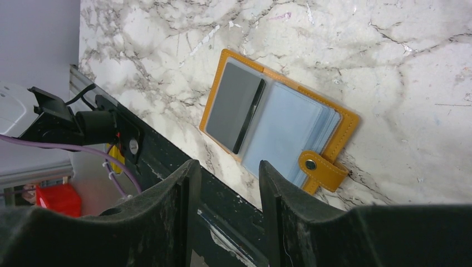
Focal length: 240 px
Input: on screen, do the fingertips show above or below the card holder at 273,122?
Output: below
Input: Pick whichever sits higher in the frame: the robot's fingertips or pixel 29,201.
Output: the robot's fingertips
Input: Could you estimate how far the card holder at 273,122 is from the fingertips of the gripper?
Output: 0.089 metres
